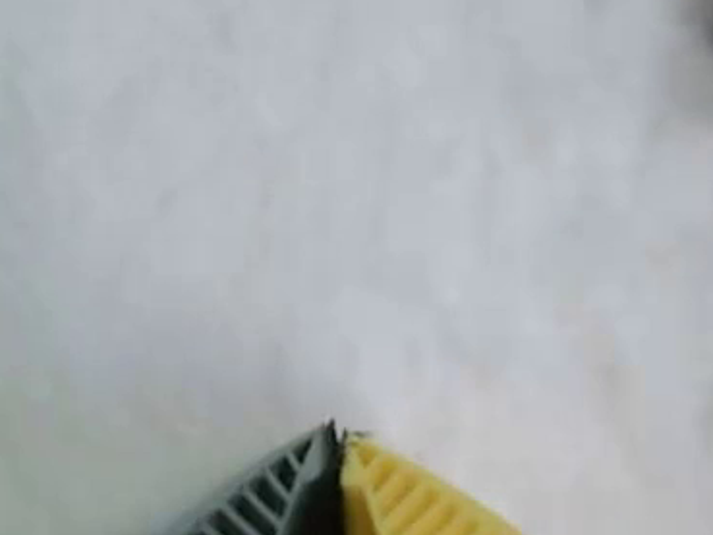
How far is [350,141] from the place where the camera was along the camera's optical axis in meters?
0.144

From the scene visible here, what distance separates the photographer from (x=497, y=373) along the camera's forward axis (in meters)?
0.136

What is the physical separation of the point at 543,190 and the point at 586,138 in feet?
0.036

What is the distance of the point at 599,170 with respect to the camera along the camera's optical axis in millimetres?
139

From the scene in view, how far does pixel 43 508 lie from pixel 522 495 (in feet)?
0.258

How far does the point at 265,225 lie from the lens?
0.146 meters

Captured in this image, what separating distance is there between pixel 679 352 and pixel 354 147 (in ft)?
0.203

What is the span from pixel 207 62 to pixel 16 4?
32 millimetres

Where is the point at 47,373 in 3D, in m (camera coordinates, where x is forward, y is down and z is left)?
(0.148, 0.018, 0.052)

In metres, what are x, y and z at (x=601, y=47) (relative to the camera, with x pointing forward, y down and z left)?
(0.145, -0.036, -0.041)

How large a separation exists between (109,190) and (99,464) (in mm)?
45

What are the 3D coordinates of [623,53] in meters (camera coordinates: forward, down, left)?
(0.144, -0.035, -0.044)

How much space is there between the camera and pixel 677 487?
13.6 cm

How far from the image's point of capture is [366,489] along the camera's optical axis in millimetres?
127

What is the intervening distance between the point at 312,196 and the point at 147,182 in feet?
0.088

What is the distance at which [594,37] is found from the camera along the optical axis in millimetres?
145

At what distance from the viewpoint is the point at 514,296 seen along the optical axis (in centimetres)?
13.8

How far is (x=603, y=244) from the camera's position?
0.138 m
